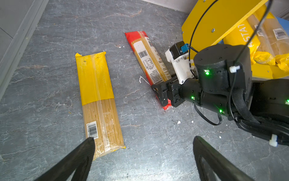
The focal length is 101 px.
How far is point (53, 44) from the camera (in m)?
0.32
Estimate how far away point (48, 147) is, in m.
0.24
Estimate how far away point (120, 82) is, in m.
0.33
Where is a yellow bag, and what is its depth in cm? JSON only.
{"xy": [98, 100], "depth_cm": 27.1}
